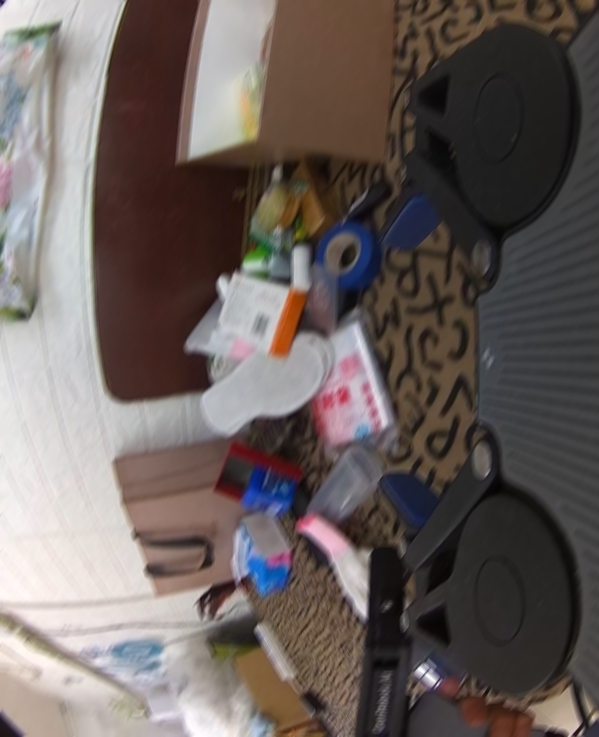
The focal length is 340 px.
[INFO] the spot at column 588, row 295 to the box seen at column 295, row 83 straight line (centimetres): 24.0
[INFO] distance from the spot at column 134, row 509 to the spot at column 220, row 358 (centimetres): 29.2
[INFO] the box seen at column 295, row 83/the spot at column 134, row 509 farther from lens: spot at column 134, row 509
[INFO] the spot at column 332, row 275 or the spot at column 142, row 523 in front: spot at column 332, row 275
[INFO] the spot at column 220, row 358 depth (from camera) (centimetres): 42.2
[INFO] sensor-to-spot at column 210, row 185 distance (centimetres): 43.3
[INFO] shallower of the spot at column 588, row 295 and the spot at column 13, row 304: spot at column 588, row 295
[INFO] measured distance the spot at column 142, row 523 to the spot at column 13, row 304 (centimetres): 39.5
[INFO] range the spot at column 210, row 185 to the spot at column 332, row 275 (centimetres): 27.7
